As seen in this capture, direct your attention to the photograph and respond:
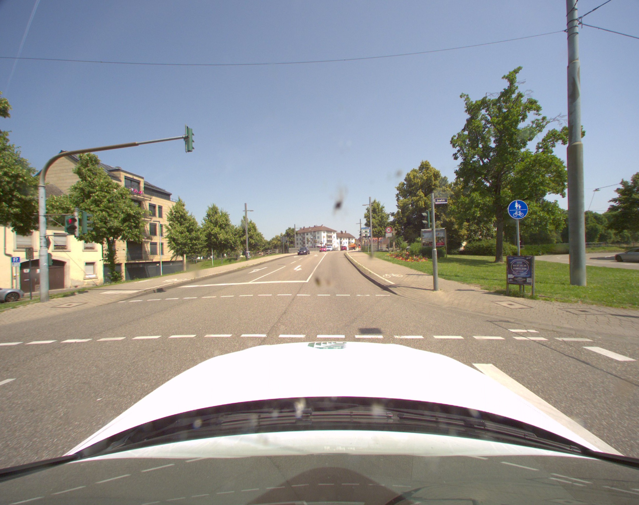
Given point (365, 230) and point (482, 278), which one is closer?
point (482, 278)

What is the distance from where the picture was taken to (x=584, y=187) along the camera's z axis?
871 cm

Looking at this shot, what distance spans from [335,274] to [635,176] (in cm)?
6273

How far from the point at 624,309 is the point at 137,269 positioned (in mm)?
40329

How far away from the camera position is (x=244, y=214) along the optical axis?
31690 mm

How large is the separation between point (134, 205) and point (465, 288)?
71.5 feet

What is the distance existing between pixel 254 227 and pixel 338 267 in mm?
23749

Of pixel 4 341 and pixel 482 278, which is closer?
pixel 4 341

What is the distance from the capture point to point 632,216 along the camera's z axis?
4306cm

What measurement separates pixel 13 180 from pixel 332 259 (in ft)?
79.0

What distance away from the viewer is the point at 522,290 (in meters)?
7.85

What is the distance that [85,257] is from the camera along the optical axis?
2478 cm

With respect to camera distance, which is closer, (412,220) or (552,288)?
(552,288)

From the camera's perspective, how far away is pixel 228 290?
1029 centimetres

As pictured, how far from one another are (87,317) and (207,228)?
24.0 m

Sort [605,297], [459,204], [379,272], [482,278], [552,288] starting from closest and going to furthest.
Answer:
[605,297] < [552,288] < [482,278] < [379,272] < [459,204]

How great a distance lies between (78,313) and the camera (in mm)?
7782

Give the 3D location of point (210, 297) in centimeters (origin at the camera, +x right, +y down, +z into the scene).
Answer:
(-432, 174, 909)

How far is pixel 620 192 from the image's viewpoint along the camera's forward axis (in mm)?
44378

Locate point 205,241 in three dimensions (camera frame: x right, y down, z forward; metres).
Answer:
(-15.04, -1.28, 30.47)

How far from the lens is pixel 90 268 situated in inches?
1002

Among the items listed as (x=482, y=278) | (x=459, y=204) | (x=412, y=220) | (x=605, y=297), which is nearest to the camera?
(x=605, y=297)

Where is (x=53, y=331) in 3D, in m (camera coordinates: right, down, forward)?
(-6.29, 1.85, 5.55)
